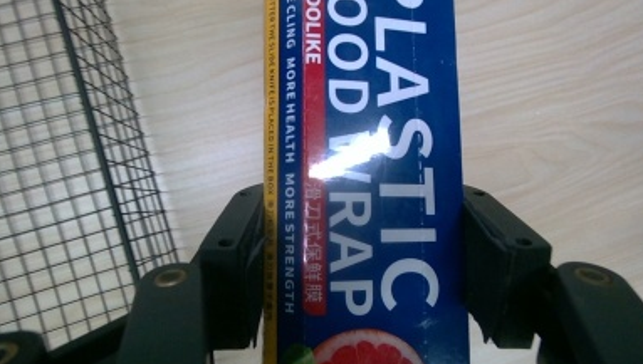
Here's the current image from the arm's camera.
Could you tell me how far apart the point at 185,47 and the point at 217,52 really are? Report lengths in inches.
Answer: 0.8 in
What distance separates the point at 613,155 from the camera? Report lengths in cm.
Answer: 27.9 cm
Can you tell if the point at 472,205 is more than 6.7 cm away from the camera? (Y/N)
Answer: Y
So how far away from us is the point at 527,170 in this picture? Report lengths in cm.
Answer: 27.0 cm
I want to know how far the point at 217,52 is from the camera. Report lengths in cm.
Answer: 24.8 cm
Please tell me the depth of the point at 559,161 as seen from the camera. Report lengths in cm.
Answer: 27.4 cm
